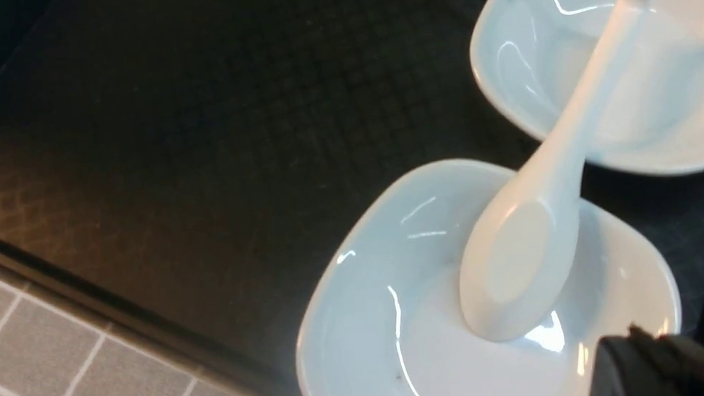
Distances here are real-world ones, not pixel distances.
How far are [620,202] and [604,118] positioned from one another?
3.8cm

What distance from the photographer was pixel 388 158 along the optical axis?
298 millimetres

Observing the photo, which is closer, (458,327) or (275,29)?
(458,327)

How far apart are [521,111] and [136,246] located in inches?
7.11

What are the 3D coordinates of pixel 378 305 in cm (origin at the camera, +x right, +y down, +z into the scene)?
(1.1, 4.3, 26.1)

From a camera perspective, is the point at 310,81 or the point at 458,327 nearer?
the point at 458,327

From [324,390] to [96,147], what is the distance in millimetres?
178

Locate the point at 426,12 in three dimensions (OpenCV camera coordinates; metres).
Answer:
(0.037, -0.092, 0.328)

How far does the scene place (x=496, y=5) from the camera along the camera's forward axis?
292mm

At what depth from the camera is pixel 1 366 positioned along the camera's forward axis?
0.970ft

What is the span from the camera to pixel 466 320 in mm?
256

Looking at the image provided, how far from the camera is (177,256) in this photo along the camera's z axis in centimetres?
29.9

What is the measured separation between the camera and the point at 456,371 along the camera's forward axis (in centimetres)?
25.2

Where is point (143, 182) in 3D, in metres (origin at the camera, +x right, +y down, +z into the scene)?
(-0.098, -0.007, 0.319)

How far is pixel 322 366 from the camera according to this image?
0.24 meters

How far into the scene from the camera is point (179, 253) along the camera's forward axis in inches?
11.78

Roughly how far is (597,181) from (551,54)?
6.4 cm

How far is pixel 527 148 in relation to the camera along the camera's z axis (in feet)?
0.94

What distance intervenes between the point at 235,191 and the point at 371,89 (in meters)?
0.08

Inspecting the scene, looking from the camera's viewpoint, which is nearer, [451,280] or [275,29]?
[451,280]

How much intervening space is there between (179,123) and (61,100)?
6.9 cm
